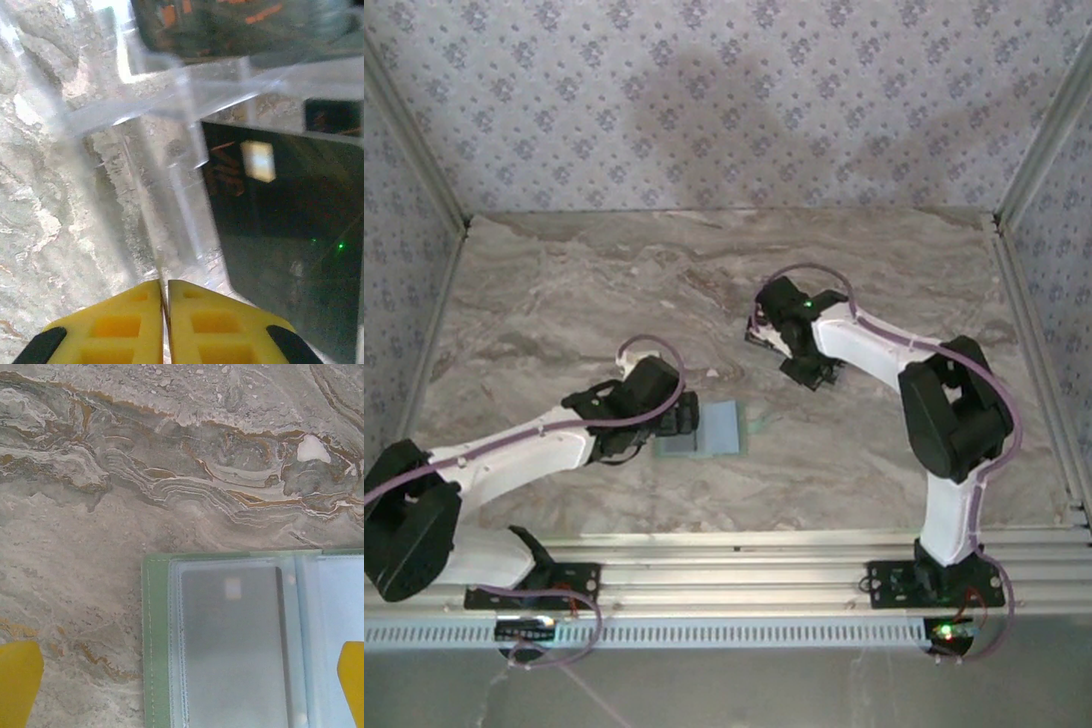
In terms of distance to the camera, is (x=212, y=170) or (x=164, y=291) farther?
(x=212, y=170)

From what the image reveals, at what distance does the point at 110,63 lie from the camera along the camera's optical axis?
0.335ft

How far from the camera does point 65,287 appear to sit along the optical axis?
0.423 ft

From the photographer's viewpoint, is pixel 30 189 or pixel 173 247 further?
pixel 173 247

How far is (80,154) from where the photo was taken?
11.0 centimetres

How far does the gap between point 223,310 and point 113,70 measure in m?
0.085

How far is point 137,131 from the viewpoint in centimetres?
11.6

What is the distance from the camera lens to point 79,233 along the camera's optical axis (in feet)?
0.399

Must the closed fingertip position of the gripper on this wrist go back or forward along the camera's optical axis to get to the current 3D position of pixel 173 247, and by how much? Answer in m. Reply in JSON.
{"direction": "forward", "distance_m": 0.054}

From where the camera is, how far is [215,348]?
59 mm

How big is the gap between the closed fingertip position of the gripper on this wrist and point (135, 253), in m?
0.048

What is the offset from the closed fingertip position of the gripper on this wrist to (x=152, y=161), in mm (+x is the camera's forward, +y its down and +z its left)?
(31, -44, 7)

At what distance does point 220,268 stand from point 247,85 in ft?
0.320

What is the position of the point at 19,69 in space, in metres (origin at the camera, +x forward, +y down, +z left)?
(0.091, -0.036, 0.052)

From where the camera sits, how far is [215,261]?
162mm

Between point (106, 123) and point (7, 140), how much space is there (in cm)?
3.5

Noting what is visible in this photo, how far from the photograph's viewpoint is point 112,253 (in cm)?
13.3

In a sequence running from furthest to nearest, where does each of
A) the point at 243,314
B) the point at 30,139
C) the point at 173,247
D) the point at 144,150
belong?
the point at 173,247 → the point at 144,150 → the point at 30,139 → the point at 243,314

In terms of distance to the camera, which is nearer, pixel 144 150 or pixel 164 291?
pixel 164 291

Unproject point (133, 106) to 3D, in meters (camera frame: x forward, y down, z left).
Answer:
(0.111, -0.029, 0.018)

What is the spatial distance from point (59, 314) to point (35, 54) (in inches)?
4.39

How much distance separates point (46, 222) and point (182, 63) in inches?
3.22

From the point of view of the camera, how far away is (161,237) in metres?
0.141

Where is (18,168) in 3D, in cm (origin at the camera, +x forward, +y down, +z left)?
(10.2, -0.5, 5.8)

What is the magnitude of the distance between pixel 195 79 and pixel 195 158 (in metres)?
0.034

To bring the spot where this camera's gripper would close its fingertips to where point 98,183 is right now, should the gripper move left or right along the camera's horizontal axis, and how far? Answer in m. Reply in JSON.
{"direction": "left", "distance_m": 0.029}

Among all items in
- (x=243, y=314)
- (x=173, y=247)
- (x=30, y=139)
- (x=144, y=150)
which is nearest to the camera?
(x=243, y=314)
